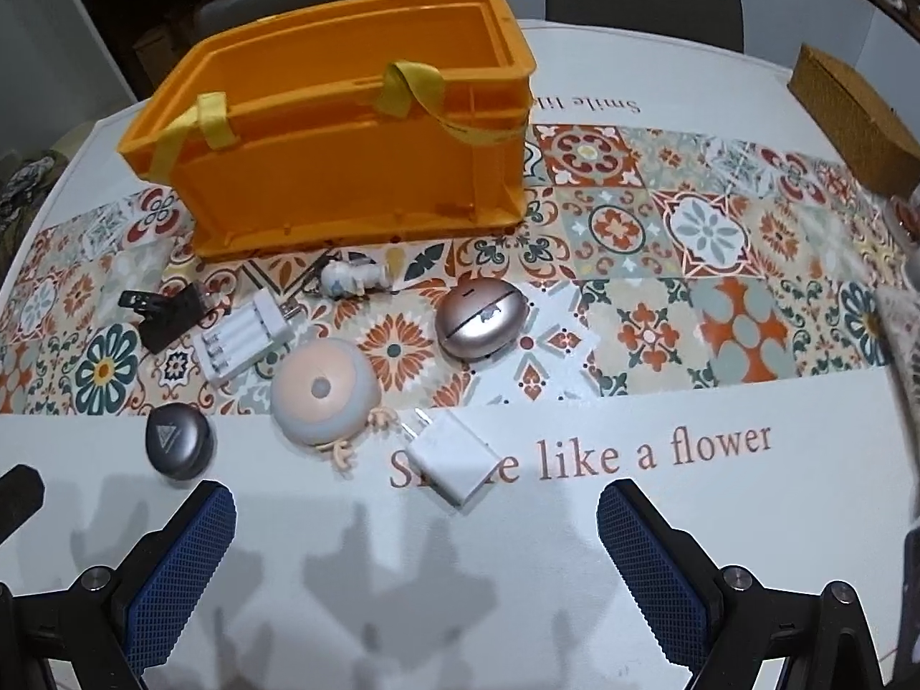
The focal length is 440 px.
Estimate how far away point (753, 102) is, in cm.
40.4
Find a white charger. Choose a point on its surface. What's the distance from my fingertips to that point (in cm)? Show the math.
Where the fingertips would meet: at (419, 481), depth: about 12.9 cm
White charger: at (446, 449), depth: about 25.0 cm
Forward = object depth - fingertip depth = 25.0 - 12.9 = 12.1 cm
Right of the fingertips: about 1.7 cm
Down from the fingertips: about 1.5 cm
Total distance = sqrt(forward^2 + right^2 + down^2) = sqrt(12.1^2 + 1.7^2 + 1.5^2) = 12.3 cm
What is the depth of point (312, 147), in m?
0.26
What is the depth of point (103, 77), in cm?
107.3
